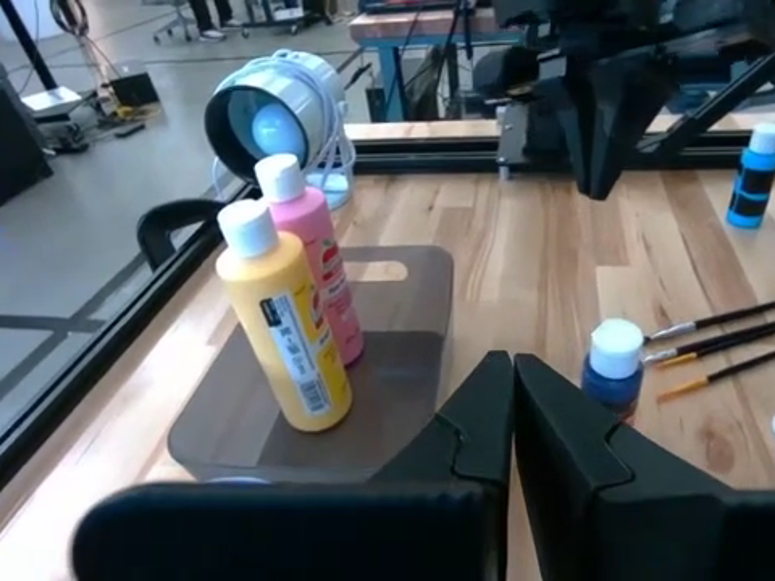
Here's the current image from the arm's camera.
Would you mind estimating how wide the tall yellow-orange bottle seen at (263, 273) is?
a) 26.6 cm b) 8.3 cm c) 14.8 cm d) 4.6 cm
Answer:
d)
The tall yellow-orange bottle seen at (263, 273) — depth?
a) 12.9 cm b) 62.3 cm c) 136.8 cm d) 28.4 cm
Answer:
d)
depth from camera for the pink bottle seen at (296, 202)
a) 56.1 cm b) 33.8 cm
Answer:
b)
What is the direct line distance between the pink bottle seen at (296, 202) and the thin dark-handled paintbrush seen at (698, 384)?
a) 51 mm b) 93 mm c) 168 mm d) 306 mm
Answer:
d)
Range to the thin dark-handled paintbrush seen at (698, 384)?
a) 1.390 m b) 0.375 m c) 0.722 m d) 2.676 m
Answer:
b)
